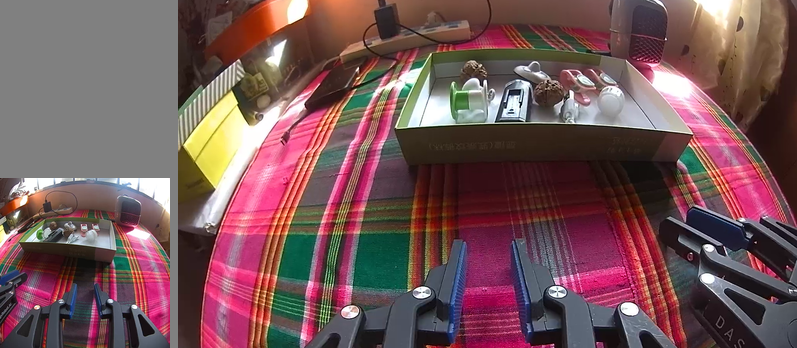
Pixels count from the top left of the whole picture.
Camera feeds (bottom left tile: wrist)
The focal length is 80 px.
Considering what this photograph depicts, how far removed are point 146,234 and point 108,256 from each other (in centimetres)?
28.3

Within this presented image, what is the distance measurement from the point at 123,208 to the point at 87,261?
0.828 feet

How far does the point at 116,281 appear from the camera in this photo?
0.437ft

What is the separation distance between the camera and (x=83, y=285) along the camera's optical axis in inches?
5.12

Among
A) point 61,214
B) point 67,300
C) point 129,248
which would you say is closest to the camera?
point 67,300

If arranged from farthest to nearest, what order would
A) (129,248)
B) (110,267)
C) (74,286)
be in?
(129,248), (110,267), (74,286)

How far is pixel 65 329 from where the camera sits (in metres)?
0.083

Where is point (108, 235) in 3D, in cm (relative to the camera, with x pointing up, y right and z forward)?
(8.4, 7.1, 22.4)

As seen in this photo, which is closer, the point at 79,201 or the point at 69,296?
the point at 69,296

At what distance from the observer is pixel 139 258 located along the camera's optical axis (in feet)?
0.558

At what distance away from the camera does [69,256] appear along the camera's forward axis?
169 mm

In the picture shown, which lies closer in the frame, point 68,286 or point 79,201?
point 68,286

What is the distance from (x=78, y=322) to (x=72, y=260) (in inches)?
4.56

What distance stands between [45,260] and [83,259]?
0.084 m

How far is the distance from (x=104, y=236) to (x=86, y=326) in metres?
0.220

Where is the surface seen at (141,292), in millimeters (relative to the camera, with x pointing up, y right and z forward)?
(-54, 106, 116)

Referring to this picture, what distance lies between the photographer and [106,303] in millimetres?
74

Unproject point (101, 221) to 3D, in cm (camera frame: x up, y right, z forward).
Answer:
(13.1, 5.3, 22.9)

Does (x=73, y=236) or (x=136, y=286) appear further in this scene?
(x=73, y=236)

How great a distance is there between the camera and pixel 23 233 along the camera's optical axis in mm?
274

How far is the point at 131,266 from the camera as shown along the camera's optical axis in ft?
0.505

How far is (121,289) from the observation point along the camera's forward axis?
4.84 inches

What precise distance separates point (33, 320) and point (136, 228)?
0.434m
